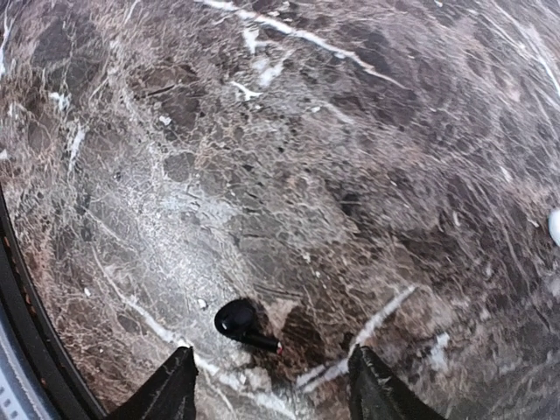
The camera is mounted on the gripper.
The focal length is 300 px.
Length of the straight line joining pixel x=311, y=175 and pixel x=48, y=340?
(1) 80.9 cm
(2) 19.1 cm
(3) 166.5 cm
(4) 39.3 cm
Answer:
2
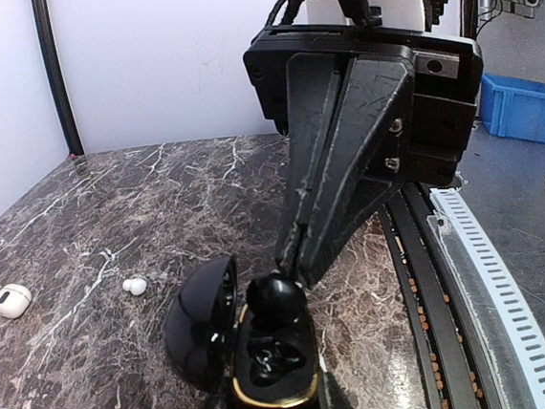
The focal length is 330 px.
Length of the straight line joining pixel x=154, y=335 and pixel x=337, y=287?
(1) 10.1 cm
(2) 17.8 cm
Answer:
2
